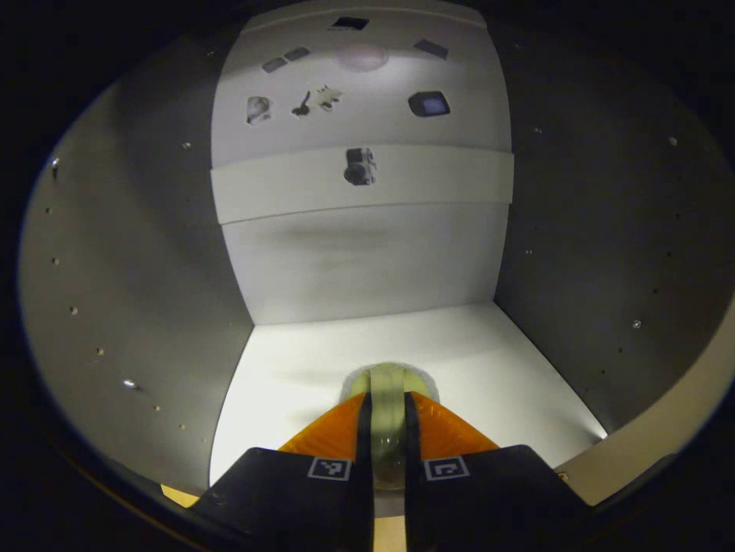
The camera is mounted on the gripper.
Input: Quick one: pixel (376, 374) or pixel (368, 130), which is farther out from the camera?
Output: Pixel (368, 130).
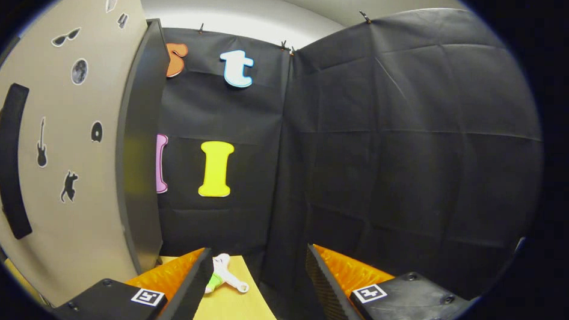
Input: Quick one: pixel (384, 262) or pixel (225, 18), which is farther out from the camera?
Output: Pixel (225, 18).
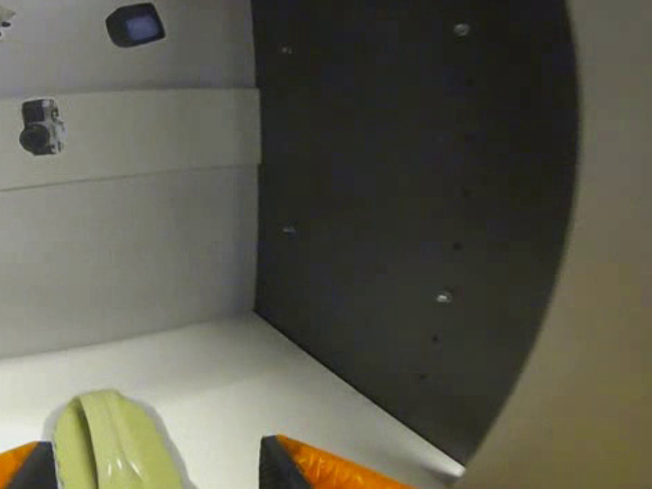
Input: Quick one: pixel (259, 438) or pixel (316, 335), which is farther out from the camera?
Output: Pixel (316, 335).
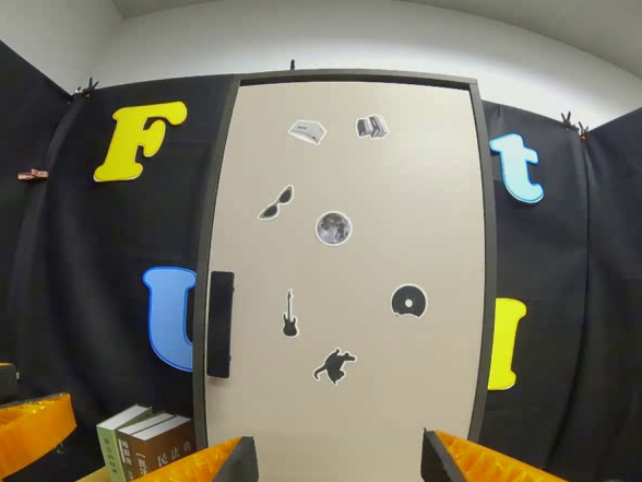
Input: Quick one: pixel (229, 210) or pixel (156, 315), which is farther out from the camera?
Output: Pixel (156, 315).
